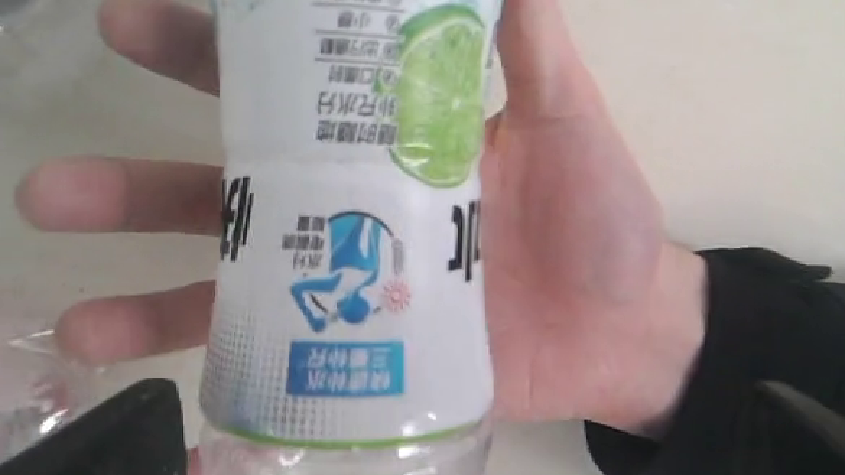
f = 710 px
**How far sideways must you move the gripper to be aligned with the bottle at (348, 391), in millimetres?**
Close to 17 millimetres to the left.

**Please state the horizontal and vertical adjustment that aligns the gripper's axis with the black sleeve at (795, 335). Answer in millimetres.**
Move 99 millimetres to the right and 29 millimetres down.

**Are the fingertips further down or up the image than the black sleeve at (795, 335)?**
In the image, the fingertips appear further down.

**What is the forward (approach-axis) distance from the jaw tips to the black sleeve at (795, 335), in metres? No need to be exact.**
About 0.08 metres along the axis.

